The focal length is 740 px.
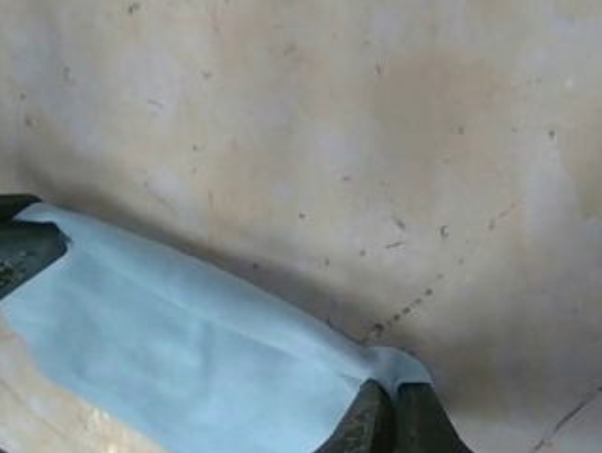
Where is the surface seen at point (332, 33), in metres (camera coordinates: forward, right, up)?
(0.138, 0.006, 0.035)

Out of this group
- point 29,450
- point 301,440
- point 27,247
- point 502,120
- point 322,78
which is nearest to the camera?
point 502,120

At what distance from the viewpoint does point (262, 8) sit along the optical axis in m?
0.146

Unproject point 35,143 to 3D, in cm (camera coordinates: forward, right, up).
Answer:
(20.1, -6.6, 2.0)

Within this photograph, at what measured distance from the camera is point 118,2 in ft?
0.555

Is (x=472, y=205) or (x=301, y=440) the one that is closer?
(x=472, y=205)

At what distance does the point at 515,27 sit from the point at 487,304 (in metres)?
0.048

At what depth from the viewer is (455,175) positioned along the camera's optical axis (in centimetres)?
12.9

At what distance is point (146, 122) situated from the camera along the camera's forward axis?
17.4 cm

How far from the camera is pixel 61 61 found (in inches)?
7.31

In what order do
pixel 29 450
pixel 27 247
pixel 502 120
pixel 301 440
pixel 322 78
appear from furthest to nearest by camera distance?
1. pixel 29 450
2. pixel 27 247
3. pixel 301 440
4. pixel 322 78
5. pixel 502 120

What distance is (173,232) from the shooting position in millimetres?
179

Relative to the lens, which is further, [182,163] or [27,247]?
[27,247]

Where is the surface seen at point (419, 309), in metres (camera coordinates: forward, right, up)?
(0.142, 0.023, -0.016)

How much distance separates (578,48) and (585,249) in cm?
3.2

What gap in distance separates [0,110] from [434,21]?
12.7 cm

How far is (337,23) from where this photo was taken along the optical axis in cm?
13.6

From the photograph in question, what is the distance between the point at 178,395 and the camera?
0.192 metres

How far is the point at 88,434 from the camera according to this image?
228 mm

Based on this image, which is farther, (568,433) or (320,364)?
(320,364)

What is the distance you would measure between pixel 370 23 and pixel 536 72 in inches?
1.25

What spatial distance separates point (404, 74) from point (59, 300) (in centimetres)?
12.2
